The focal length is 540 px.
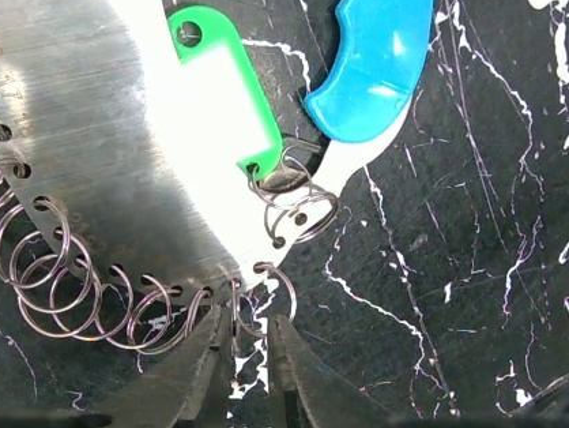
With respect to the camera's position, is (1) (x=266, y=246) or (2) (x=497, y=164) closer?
(1) (x=266, y=246)

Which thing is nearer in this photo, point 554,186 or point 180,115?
point 180,115

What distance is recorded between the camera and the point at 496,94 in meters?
0.180

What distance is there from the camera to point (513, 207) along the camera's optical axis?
201 mm

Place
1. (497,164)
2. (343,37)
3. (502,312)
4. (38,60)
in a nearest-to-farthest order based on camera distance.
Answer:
1. (38,60)
2. (343,37)
3. (497,164)
4. (502,312)

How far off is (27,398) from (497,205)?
6.79 inches

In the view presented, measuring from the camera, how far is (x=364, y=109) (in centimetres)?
15.5

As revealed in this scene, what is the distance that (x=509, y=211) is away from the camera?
20.1cm

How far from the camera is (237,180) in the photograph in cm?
15.5

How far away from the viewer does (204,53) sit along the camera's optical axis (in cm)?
13.8

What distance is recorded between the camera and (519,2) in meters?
0.170

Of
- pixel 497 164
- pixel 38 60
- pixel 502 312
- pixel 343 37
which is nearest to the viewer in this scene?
pixel 38 60

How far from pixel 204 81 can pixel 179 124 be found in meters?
0.013

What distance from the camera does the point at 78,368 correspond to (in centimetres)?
15.9

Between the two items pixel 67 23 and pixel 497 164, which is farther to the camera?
pixel 497 164

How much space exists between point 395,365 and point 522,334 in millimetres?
63

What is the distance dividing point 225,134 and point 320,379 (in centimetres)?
7.8

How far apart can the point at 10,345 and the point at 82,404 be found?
0.031 meters

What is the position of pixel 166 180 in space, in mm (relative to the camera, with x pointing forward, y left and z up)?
(148, 33, 9)

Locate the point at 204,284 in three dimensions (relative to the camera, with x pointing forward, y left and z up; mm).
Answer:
(164, 25, -22)

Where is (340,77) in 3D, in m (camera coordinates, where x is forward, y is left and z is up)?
(0.151, -0.015, 0.037)

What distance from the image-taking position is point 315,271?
17.9 centimetres

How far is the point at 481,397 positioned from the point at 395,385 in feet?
0.168
